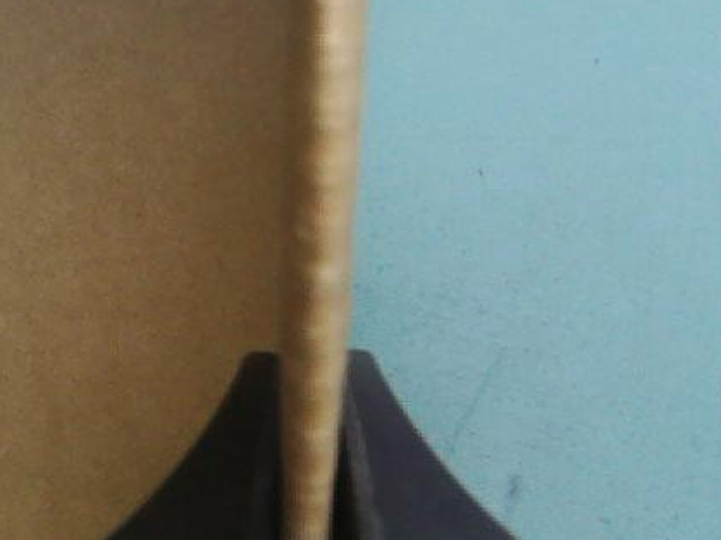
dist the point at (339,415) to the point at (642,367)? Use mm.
approx. 328 millimetres

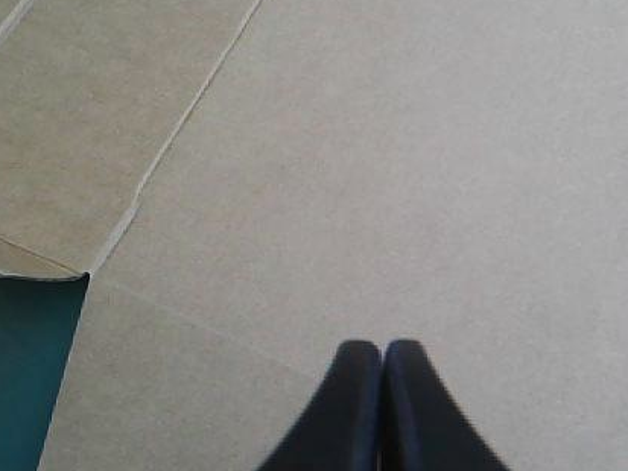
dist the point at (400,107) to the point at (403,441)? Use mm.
approx. 236 millimetres

